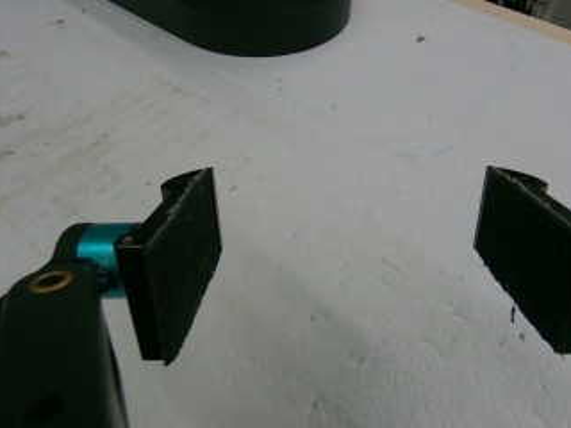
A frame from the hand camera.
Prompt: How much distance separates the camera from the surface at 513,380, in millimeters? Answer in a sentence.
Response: The z-distance from the camera to the surface at 513,380 is 140 mm.

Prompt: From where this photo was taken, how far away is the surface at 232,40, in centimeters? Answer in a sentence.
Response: From the lens, the surface at 232,40 is about 27.0 cm away.

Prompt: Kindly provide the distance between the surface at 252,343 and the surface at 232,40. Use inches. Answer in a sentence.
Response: Taking depth into account, the surface at 252,343 and the surface at 232,40 are 8.2 in apart.

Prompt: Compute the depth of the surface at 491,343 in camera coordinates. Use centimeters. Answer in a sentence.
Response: The surface at 491,343 has a depth from the camera of 14.9 cm.

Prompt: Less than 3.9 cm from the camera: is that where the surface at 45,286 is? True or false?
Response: False

